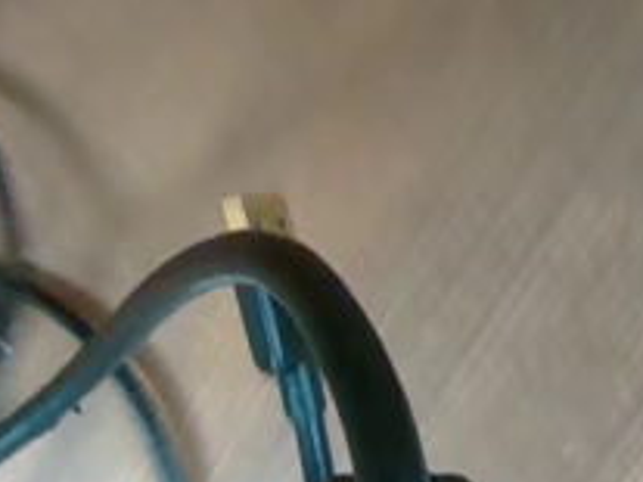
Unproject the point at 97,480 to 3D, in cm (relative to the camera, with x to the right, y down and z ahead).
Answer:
(-6.2, 6.7, 29.8)

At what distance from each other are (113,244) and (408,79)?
9.7 cm

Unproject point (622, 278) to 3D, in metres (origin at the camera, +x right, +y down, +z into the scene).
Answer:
(0.081, 0.010, 0.268)

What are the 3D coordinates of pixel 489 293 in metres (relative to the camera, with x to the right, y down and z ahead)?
(0.046, 0.014, 0.275)

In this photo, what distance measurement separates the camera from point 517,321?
0.274 metres

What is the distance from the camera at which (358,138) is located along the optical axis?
0.283 m

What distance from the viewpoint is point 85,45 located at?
301 millimetres

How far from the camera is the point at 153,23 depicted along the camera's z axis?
0.297 m

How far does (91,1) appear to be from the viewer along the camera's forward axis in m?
0.301

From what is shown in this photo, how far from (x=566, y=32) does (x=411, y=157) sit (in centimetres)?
5.5

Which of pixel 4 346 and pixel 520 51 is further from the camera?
pixel 4 346

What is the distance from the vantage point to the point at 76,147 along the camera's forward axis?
0.301 meters

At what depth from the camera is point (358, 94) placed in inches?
11.17

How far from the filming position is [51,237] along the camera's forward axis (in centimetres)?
30.2

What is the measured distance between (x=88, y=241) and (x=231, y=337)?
0.051m

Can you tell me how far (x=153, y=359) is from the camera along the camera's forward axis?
11.61 inches

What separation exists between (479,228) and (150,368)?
0.333 feet

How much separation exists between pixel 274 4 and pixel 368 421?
22.0 cm

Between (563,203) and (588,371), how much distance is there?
45 millimetres
